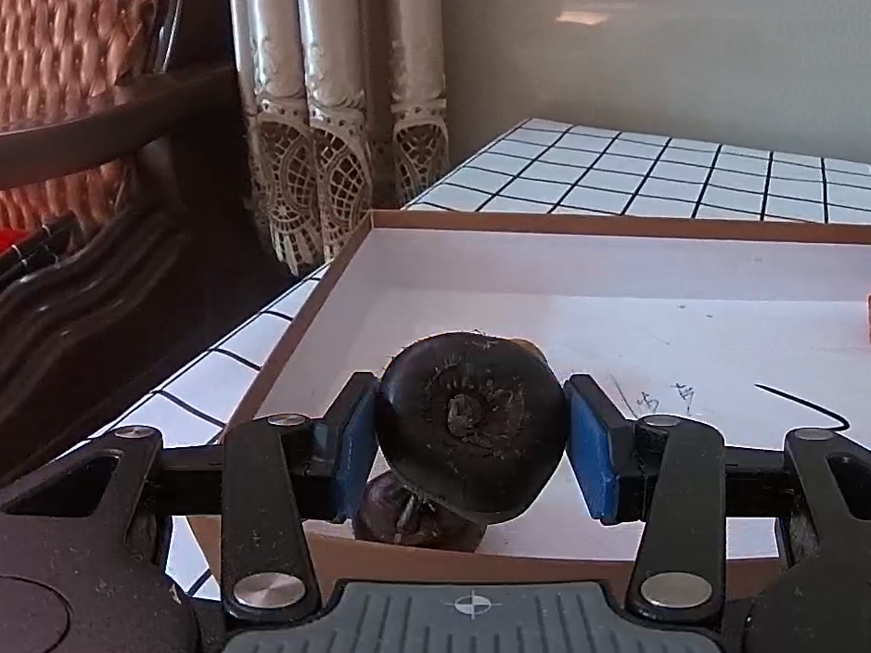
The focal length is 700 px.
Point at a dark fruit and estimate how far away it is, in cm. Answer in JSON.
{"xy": [471, 414], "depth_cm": 13.4}
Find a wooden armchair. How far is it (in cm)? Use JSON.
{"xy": [44, 61], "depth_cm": 75.0}
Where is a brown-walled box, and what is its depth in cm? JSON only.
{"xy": [739, 326], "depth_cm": 32.7}
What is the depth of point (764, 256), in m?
0.336
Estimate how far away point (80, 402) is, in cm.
57.4
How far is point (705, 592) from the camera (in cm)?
6.0
